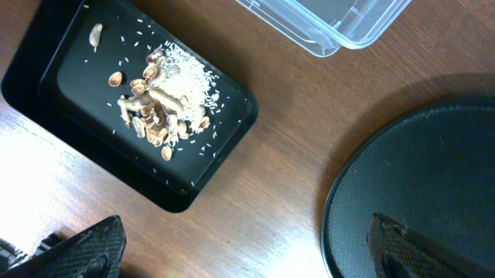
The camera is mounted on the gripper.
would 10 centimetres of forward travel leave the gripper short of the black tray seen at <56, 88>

yes

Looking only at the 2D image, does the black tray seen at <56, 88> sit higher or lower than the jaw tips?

higher

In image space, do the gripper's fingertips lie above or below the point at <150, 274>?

above

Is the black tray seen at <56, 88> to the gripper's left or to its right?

left

